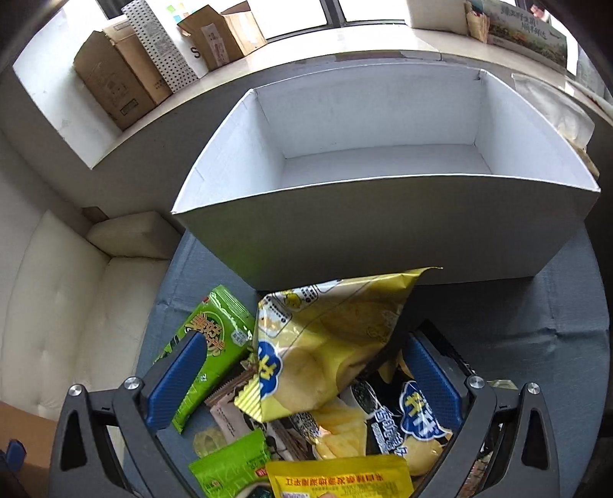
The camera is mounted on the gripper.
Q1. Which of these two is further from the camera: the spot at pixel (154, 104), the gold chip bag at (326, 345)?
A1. the spot at pixel (154, 104)

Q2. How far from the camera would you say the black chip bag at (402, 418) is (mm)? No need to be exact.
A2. around 98 mm

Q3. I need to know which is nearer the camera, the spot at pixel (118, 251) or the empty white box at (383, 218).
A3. the empty white box at (383, 218)

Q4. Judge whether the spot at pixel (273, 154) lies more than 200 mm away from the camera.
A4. yes

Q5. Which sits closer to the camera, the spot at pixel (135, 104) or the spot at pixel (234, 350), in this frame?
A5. the spot at pixel (234, 350)

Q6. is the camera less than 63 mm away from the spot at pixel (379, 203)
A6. no

